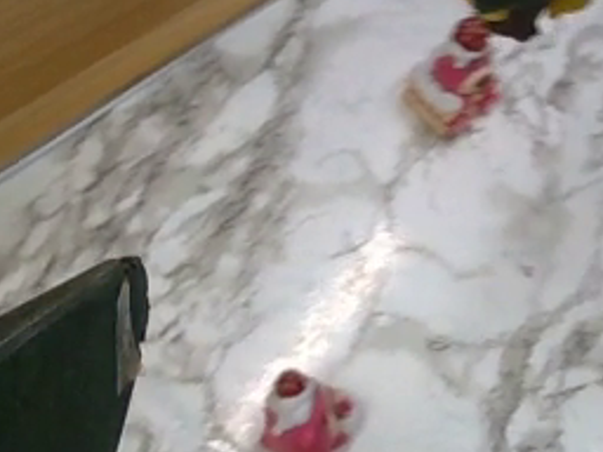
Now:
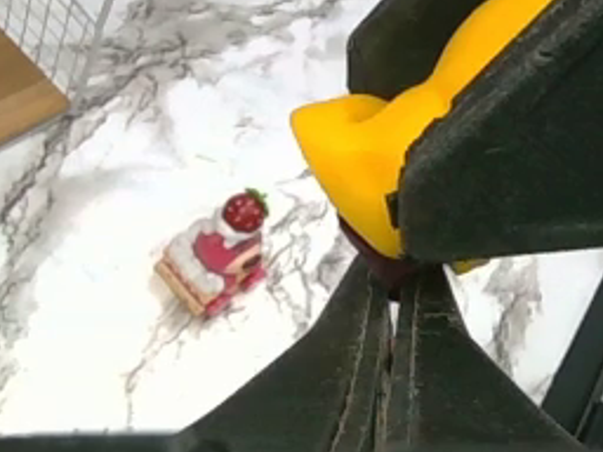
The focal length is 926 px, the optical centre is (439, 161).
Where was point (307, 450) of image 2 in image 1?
on the gripper
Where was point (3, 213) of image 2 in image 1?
[270, 59]
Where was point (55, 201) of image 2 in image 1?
[312, 47]
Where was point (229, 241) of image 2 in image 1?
[461, 61]
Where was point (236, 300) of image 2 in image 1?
[476, 121]
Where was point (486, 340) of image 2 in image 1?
out of view
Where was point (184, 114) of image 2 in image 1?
out of view
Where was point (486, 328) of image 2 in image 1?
out of view
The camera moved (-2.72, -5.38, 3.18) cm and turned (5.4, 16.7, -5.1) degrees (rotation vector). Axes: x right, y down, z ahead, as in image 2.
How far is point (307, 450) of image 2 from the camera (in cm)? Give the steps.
Match in image 1: it moves with the camera, so can't triangulate
Depth by eye ≈ 7.4 cm
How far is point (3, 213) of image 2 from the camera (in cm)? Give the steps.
Match in image 1: (270, 59)
Lens distortion: small
With the camera's turn undone = (270, 59) rotated by (-5.4, -16.7, 5.1) degrees = (-24, 112)
Disparity in y = 112 − 213 = -101 px
Pixels from centre = 112 − 161 = -49 px
Depth = (focal length × move down − pixels from centre × move ahead) / disparity = (926 × (-5.38) − (-49) × 3.18) / (-101) = (-4981.88 − (-155.82)) / (-101) = -4826.06 / (-101) = 47.8 cm
